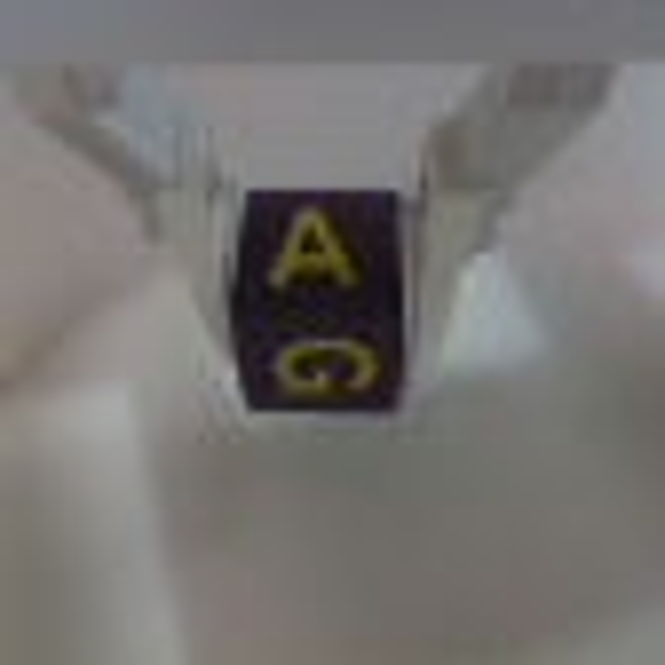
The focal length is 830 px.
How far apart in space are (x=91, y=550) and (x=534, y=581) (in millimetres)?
114

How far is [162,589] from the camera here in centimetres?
21.1

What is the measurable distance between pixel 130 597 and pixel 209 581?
20 millimetres

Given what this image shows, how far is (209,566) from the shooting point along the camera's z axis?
216mm

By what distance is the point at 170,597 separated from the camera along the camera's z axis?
0.210 m

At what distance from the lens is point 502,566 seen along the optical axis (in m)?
0.213

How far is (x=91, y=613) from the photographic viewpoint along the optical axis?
0.681ft

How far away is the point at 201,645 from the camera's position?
202 mm

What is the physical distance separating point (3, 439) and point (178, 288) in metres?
0.073

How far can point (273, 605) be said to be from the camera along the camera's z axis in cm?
20.8

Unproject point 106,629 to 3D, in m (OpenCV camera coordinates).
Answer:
(-0.057, 0.072, 0.205)

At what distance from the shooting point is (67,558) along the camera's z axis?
0.715 feet

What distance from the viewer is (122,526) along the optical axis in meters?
0.224

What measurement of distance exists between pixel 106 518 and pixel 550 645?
0.387 ft

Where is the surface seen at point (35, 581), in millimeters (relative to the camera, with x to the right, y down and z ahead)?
(-77, 63, 214)

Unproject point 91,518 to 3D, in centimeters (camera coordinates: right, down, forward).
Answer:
(-6.7, 5.0, 22.6)
